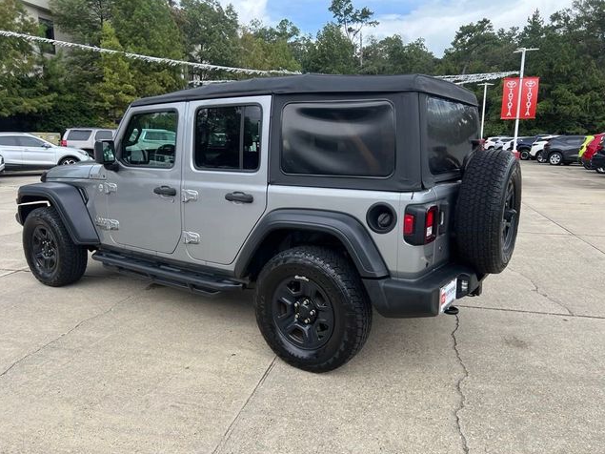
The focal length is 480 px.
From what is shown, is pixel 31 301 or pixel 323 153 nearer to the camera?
pixel 323 153

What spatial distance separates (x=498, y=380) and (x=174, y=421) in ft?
6.92

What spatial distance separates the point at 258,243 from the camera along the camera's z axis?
3.37m

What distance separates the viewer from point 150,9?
1126 inches

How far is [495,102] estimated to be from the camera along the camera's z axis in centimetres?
5308

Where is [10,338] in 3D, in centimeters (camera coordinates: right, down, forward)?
(-231, 88, 379)

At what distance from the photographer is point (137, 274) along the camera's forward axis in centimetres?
431

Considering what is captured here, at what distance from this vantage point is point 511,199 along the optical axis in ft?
11.7

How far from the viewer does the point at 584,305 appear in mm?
4635

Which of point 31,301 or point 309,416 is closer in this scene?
point 309,416

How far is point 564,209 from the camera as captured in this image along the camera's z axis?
10.8 m

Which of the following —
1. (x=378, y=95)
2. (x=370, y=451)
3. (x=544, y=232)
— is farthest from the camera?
(x=544, y=232)

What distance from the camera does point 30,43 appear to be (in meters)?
24.0

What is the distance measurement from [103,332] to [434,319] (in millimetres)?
2844

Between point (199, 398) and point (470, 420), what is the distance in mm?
1623

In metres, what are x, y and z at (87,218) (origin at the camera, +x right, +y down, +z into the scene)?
(-2.11, -0.08, 4.68)

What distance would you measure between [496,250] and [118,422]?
100 inches

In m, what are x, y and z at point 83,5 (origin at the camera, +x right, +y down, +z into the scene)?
(-13.31, -13.46, 29.03)

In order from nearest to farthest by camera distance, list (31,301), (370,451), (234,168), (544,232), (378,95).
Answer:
(370,451)
(378,95)
(234,168)
(31,301)
(544,232)

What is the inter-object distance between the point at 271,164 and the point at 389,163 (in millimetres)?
858

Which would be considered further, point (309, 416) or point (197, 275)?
point (197, 275)

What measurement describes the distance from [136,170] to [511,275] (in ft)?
14.3

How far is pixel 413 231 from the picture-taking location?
2.82 metres
